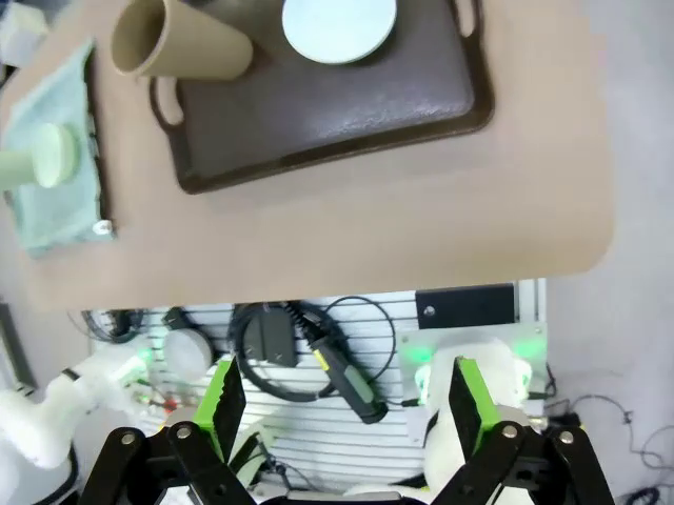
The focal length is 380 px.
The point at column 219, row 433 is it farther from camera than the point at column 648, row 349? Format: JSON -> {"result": false}
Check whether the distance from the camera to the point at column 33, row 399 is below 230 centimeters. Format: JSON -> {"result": false}
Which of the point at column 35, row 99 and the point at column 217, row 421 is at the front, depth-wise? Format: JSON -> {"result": "point at column 217, row 421"}
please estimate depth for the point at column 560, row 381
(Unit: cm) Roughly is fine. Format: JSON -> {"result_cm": 127}
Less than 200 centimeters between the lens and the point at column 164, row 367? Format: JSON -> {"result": true}
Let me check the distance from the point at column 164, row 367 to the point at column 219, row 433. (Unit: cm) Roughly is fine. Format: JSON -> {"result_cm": 83}
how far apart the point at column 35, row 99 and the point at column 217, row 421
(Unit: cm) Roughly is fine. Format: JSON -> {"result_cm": 81}
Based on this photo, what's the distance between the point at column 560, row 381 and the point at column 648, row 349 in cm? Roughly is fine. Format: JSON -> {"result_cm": 39}
